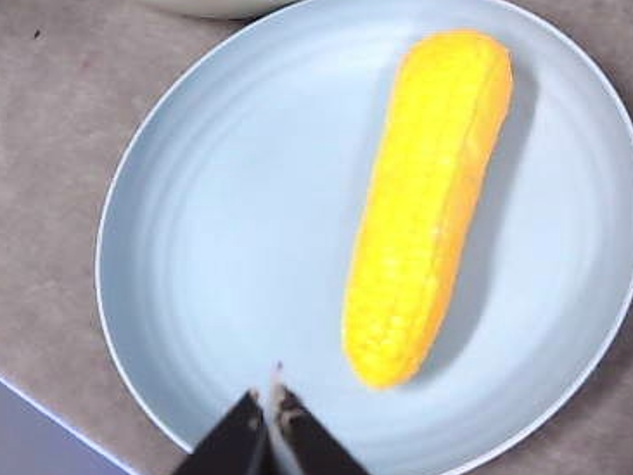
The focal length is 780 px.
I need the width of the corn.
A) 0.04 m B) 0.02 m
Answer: A)
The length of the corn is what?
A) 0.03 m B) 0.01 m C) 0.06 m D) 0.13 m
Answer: D)
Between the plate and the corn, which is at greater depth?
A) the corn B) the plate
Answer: B)
